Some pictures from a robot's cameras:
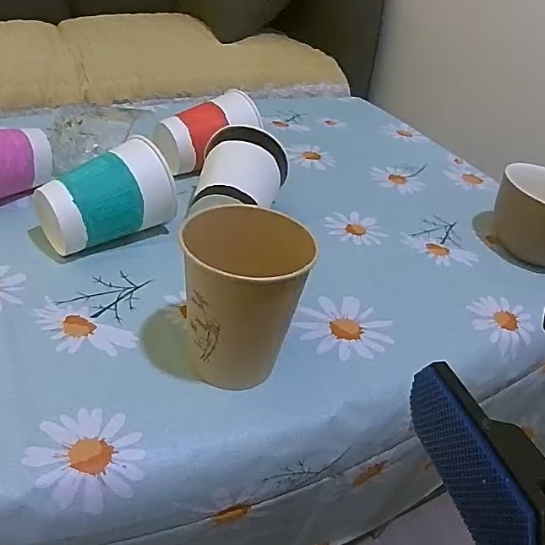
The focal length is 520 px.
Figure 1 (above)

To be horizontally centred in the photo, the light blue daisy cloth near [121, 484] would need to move right.
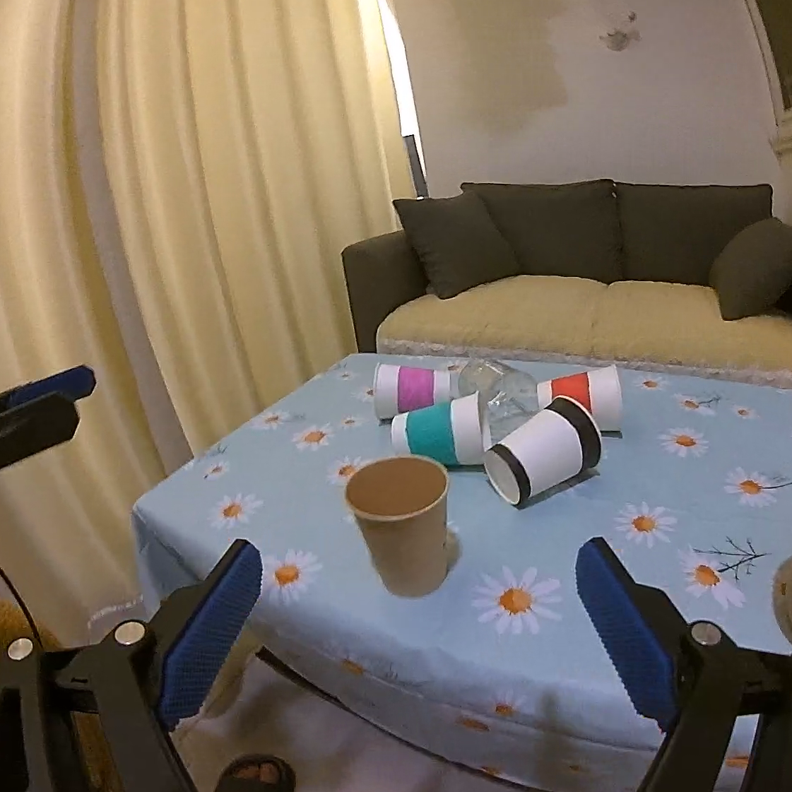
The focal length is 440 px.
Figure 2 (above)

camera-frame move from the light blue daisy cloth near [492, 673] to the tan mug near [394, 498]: 6.4 centimetres to the left, 10.3 centimetres up and 7.5 centimetres forward
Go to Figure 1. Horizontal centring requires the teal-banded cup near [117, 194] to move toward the right.
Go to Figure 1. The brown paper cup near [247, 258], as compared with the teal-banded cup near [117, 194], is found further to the right in the image.
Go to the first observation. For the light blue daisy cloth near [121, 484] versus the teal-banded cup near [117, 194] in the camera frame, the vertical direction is down.
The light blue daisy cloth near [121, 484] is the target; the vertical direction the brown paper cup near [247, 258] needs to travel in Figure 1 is down.
